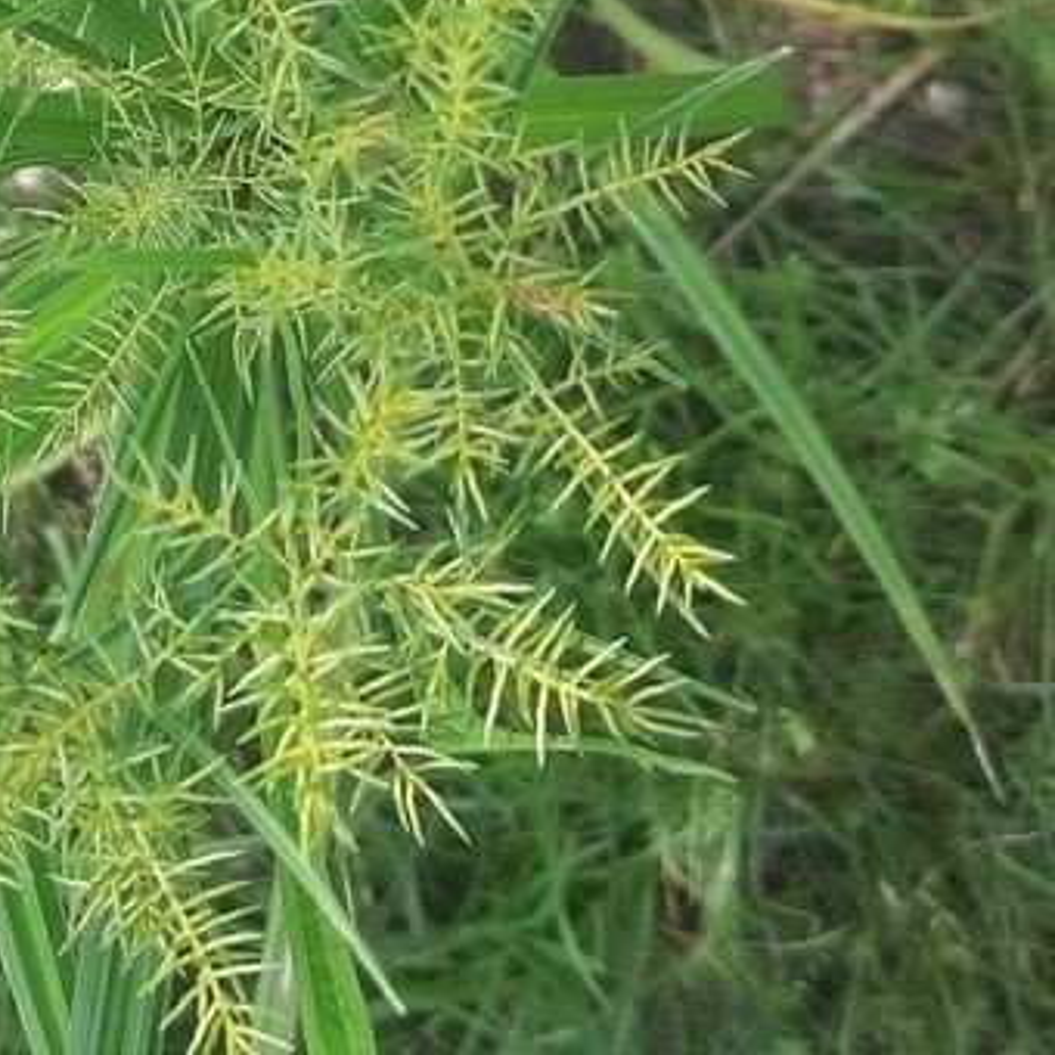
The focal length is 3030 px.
- Looking at the grass blade at (805, 451), how wide is it? In centimeters, please.
- Looks like 0.6 centimeters.
- Where along the depth axis is the grass blade at (805, 451), counting from the camera? In centimeters, please.
- 48.1 centimeters or so.
